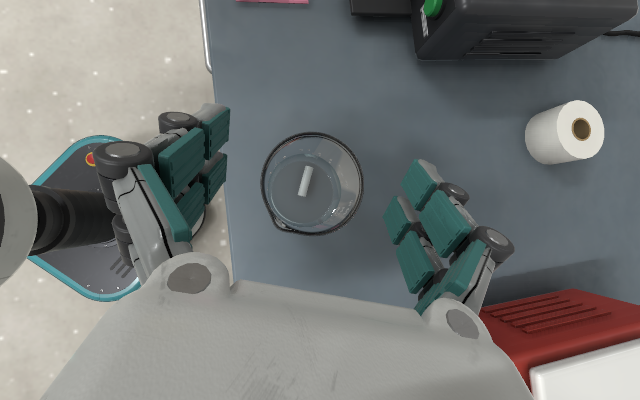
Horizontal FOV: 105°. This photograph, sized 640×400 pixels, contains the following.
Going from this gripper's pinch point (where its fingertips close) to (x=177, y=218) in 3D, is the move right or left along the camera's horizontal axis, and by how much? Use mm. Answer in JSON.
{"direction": "left", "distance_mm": 34}

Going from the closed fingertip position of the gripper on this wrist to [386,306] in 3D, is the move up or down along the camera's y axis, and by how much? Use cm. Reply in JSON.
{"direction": "down", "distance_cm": 4.2}

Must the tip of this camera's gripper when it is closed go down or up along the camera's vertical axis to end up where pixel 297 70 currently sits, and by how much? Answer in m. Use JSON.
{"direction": "up", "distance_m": 0.124}

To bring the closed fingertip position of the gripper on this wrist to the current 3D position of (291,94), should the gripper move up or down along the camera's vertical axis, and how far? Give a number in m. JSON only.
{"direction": "up", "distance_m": 0.097}

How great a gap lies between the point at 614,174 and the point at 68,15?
171.6cm

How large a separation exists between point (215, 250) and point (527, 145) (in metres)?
1.061

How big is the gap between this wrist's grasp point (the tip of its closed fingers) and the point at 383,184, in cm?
14.6

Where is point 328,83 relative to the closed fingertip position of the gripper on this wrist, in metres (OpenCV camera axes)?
(0.011, -0.112, 0.121)

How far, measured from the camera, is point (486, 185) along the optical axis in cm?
29.7

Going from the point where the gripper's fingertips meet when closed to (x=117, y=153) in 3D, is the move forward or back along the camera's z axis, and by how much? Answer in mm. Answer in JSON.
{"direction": "back", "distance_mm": 75}

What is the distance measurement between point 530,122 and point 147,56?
4.369 feet

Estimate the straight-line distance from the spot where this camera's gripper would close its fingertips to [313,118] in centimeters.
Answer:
13.7

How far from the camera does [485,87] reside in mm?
303

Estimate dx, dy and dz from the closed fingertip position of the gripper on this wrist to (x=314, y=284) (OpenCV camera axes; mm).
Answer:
(-4, 104, 108)

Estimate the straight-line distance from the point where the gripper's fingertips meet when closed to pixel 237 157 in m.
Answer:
0.133

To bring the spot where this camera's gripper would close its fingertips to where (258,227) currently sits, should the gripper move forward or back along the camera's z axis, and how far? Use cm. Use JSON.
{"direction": "forward", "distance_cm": 10.1}

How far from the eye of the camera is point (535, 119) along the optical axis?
11.96 inches

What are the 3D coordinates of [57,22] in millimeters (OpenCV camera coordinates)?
(-1053, -712, 985)

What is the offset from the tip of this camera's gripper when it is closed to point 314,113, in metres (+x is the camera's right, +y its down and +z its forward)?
(-0.004, -0.078, 0.117)

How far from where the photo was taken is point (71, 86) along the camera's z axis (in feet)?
3.225
